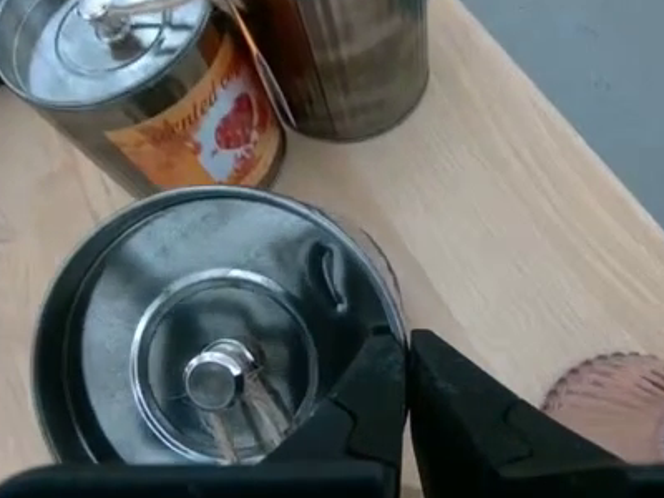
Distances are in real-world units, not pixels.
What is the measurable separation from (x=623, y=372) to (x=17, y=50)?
229 millimetres

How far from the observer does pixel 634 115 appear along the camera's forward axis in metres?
1.299

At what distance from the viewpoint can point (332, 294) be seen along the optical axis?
127mm

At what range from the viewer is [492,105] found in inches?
9.34

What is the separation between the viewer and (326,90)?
208 millimetres

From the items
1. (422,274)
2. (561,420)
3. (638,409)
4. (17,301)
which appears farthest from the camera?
(17,301)

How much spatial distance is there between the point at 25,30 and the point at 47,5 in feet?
0.039

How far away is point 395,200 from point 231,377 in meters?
0.128

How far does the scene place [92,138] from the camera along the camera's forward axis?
0.579 feet

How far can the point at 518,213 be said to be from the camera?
0.217 meters

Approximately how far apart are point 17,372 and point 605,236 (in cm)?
39.8

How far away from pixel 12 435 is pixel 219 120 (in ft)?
1.041

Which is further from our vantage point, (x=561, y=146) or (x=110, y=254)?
(x=561, y=146)

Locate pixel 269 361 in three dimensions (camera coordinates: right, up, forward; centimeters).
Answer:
(-1.5, -2.7, 12.9)

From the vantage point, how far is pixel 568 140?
22.5cm

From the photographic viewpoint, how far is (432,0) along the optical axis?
26.4 cm

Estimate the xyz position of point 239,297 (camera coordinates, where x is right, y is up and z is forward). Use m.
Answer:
(-0.022, -0.012, 0.131)

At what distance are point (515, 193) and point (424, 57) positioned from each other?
69 millimetres

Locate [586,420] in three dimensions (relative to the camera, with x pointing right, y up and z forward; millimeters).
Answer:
(86, -58, 174)

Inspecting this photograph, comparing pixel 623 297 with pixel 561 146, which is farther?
pixel 561 146

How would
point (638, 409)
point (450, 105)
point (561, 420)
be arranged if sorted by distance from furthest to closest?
point (450, 105) → point (561, 420) → point (638, 409)

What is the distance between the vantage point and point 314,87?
0.678ft

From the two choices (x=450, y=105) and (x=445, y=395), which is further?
(x=450, y=105)
